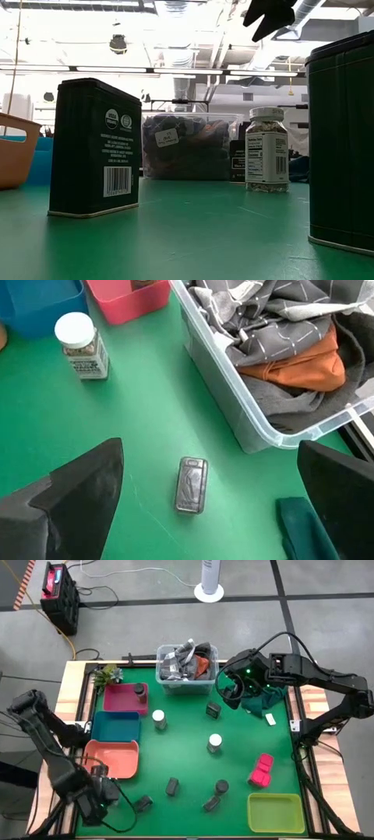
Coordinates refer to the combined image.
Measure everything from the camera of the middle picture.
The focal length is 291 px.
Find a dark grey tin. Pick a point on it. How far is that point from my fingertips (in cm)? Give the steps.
Where the fingertips would meet: pixel (213, 450), depth ≈ 10.9 cm
Dark grey tin: pixel (191, 484), depth ≈ 31.0 cm
Forward = object depth - fingertip depth = 31.0 - 10.9 = 20.1 cm
Right of the fingertips ≈ -0.4 cm
Down from the fingertips ≈ 7.1 cm
Distance = sqrt(forward^2 + right^2 + down^2) = sqrt(20.1^2 + (-0.4)^2 + 7.1^2) = 21.3 cm
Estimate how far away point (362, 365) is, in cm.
32.1
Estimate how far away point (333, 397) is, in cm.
32.4
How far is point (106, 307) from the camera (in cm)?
43.1
